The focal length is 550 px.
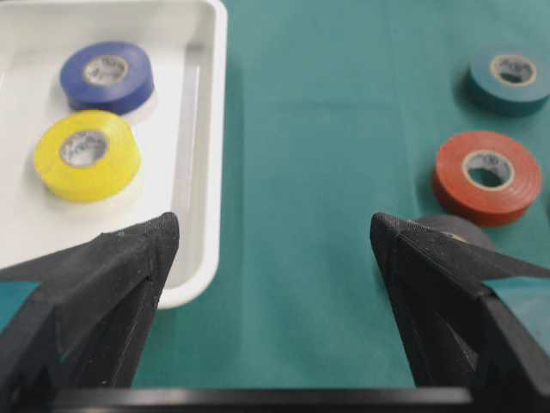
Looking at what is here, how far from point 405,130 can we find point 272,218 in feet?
0.44

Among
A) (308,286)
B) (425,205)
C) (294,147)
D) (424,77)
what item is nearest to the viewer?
(308,286)

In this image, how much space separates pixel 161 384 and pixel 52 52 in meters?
0.32

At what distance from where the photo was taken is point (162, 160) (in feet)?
1.40

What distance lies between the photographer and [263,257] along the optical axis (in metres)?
0.38

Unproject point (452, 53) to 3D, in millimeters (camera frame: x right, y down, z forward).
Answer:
(165, -131, 485)

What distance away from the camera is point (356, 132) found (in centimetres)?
43.8

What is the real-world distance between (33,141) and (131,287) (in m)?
0.36

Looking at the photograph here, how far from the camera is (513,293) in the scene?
0.316 feet

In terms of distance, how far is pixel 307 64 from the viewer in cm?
48.2

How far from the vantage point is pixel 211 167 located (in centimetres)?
37.0

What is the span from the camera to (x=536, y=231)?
38.4cm

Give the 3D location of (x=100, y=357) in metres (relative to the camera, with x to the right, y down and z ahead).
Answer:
(-0.039, 0.036, 0.127)

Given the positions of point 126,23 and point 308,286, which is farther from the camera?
point 126,23

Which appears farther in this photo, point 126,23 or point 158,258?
point 126,23

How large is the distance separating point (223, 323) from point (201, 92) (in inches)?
7.93

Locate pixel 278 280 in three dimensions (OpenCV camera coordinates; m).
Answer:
(0.007, 0.053, 0.370)

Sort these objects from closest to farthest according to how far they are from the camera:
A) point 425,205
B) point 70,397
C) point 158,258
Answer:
point 70,397 → point 158,258 → point 425,205

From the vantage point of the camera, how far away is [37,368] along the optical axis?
88 mm

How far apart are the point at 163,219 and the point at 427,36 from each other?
0.42 metres

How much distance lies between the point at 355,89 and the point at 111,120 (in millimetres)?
202

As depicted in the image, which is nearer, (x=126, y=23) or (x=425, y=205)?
(x=425, y=205)

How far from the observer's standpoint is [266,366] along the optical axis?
338 millimetres
